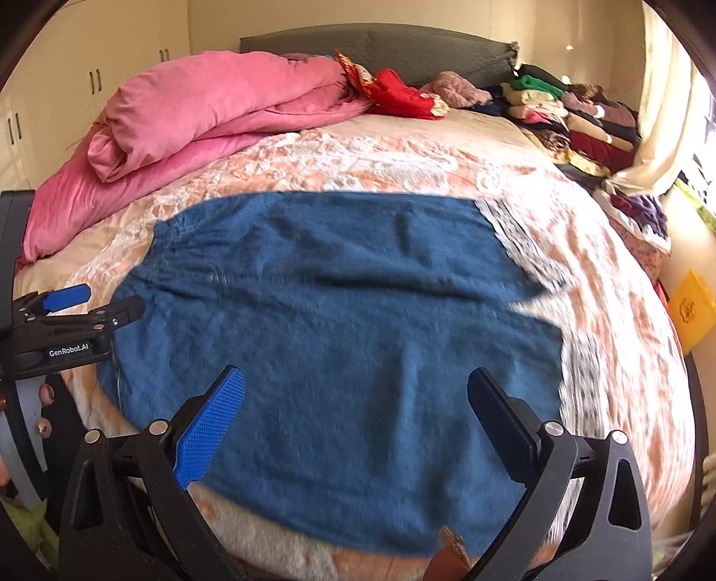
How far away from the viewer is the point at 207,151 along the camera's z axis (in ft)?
1.779

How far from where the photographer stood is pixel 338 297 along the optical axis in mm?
233

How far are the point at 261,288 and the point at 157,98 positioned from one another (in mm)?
487

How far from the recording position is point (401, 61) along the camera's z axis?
1.384 meters

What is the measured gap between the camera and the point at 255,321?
21.9cm

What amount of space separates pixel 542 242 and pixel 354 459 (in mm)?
367

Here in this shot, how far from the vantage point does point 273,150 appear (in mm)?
511

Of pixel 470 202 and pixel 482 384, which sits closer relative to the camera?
pixel 482 384

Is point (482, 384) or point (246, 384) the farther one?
point (246, 384)

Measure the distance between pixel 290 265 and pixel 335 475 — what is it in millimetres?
188

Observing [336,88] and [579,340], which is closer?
[579,340]

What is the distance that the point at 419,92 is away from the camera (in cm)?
91.1

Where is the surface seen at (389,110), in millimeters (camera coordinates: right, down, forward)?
(132, -708, 882)

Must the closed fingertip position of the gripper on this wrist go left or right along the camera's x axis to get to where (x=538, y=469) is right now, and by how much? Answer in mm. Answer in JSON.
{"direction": "right", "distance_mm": 49}

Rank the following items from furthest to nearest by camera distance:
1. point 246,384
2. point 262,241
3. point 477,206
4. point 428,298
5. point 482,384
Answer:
point 477,206, point 262,241, point 428,298, point 246,384, point 482,384

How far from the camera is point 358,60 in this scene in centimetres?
144.7

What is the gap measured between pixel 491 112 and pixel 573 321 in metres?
1.555

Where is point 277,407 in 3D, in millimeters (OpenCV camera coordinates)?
(-55, 81, 179)

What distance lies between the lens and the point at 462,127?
2.791 feet

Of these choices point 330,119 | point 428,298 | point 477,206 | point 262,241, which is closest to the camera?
point 428,298

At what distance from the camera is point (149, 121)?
1.062ft

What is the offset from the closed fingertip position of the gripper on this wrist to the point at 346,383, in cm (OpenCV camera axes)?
(-0.8, 2.8, 6.0)

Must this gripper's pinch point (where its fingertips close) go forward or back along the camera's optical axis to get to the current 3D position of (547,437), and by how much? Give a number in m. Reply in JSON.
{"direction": "back", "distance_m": 0.073}

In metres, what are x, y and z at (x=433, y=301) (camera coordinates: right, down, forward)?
(0.068, 0.007, 0.232)

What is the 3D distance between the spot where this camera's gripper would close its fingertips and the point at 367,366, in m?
0.070

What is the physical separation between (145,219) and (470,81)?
2.006 meters

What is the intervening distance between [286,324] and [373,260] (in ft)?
0.315
